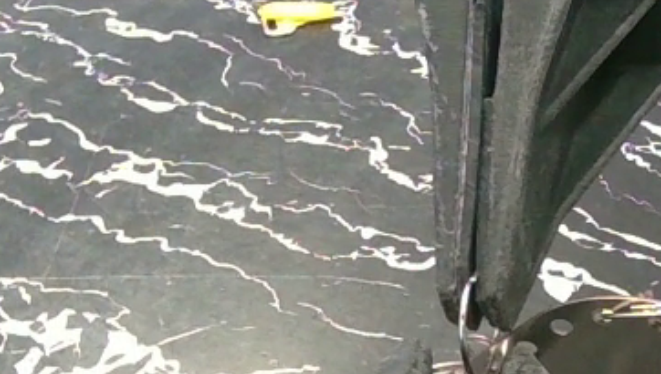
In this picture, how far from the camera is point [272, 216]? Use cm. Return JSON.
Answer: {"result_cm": 40.7}
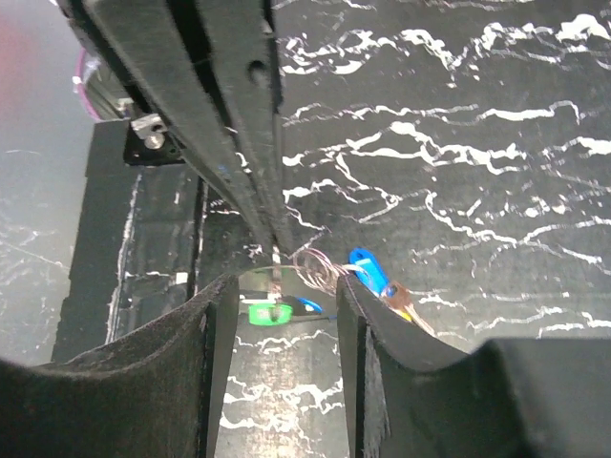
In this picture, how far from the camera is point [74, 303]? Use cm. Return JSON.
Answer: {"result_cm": 37.4}
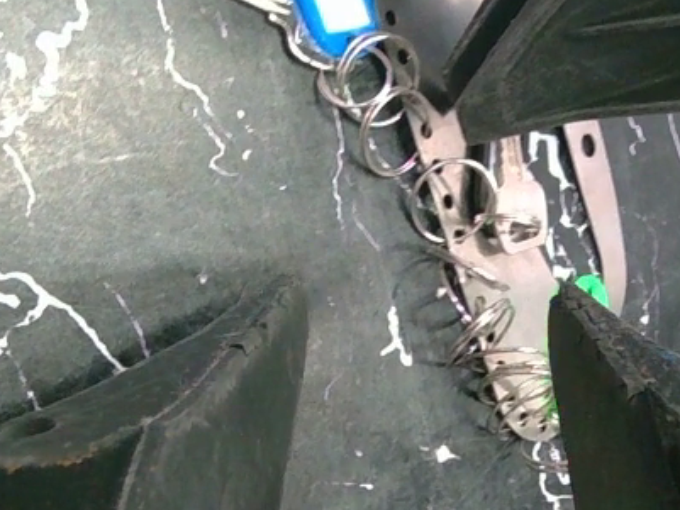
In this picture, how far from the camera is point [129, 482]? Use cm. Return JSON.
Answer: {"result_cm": 6.8}
